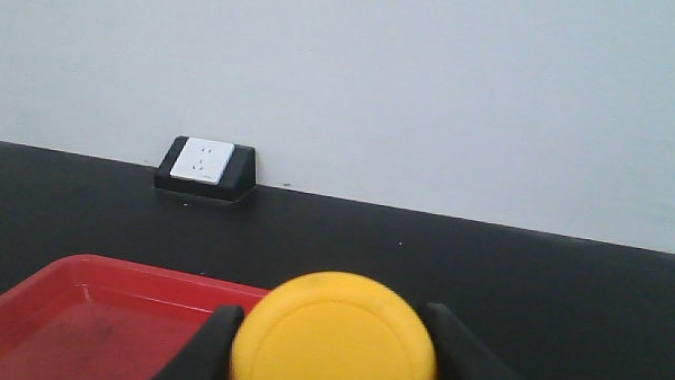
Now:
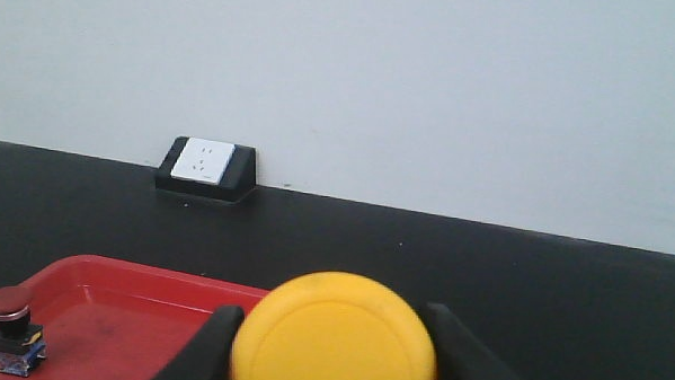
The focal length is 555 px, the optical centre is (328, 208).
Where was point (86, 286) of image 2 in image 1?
[85, 286]
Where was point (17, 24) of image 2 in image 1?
[16, 23]
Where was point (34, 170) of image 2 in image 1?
[33, 170]
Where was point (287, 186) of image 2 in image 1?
[287, 186]
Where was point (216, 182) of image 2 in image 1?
[216, 181]
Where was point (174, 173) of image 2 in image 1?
[173, 172]
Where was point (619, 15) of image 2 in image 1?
[619, 14]
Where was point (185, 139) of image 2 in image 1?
[184, 138]
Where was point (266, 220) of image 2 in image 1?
[266, 220]
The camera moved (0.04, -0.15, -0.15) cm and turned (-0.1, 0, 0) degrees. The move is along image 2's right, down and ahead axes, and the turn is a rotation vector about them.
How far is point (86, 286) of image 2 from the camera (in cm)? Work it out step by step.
Same point in image 1: (85, 286)
Lens distortion: small
With the camera's turn undone = (85, 286) rotated by (0.1, 0, 0) degrees = (85, 285)
Parallax in x = 85 - 86 = -1 px, too small to triangulate
Depth ≈ 65.5 cm
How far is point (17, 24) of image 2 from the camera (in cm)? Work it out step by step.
Same point in image 1: (16, 23)
Lens distortion: small
With the camera's turn undone = (16, 23) rotated by (0.1, 0, 0) degrees = (16, 22)
Parallax in y = 22 - 24 = -2 px, too small to triangulate
Depth ≈ 100.7 cm
